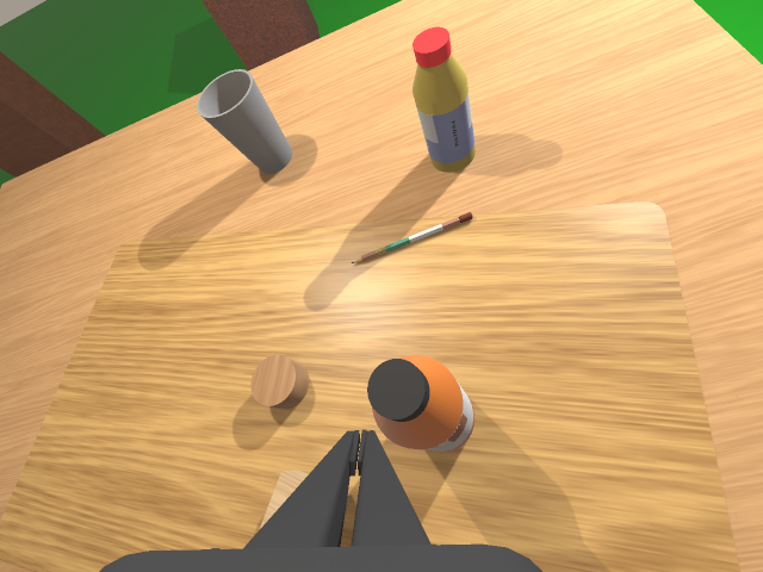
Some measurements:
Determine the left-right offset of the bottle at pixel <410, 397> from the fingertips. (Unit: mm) right by 23 millimetres
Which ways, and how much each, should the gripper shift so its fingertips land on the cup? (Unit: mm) left by 142 millimetres, up by 248 millimetres and forward by 254 millimetres
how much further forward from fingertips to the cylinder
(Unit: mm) 180 millimetres
